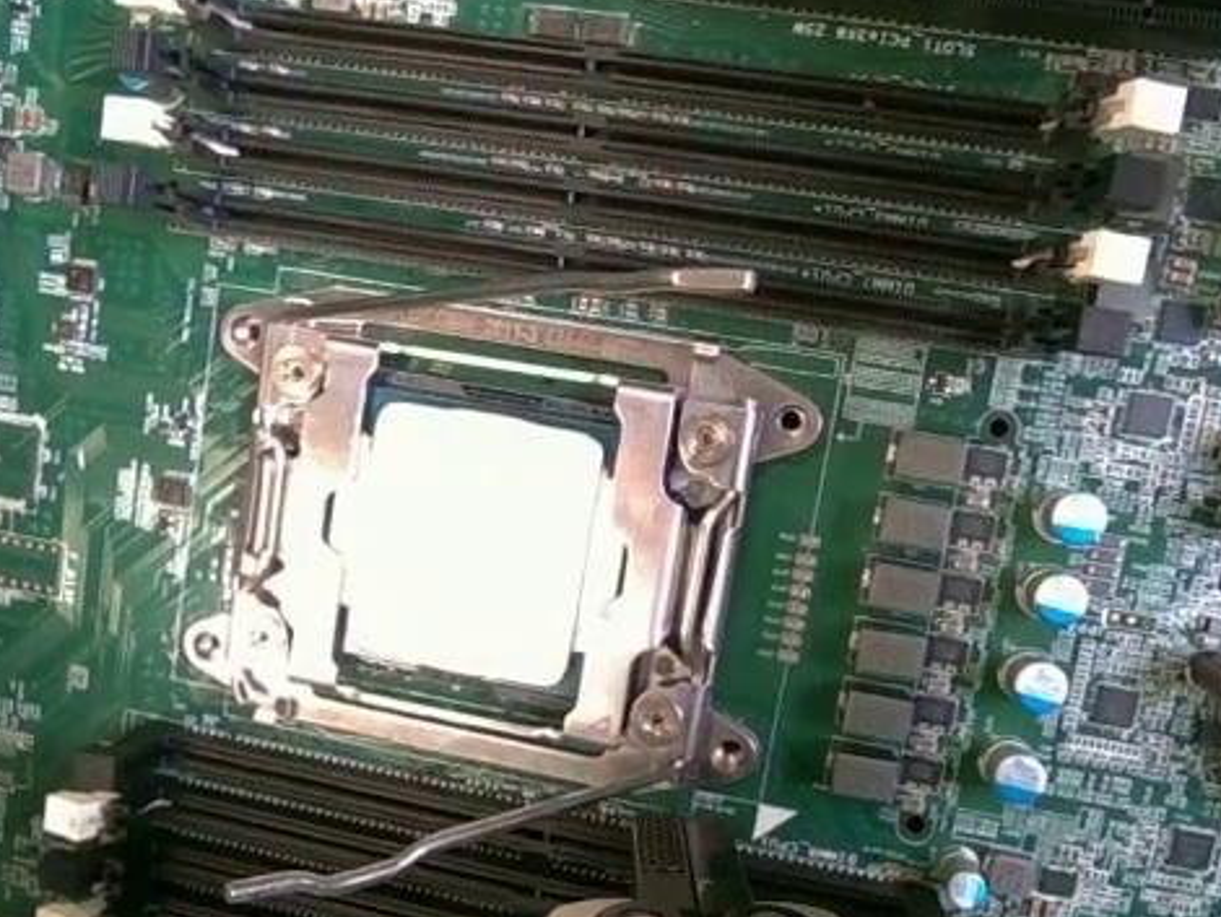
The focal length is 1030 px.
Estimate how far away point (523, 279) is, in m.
0.167
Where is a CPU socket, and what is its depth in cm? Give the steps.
Pixel: (492, 526)
Edge pixels: (248, 498), (730, 578)
Size in the image = √((730 − 248)² + (578 − 498)²) = 489 px
Physical size ≈ 8.3 cm
Depth = focal length × physical size / size in the image = 1030 × 8.3 / 489 = 17.5 cm
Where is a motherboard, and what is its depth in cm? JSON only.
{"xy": [931, 422], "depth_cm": 16.3}
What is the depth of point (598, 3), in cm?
16.3
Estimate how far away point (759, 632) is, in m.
0.170
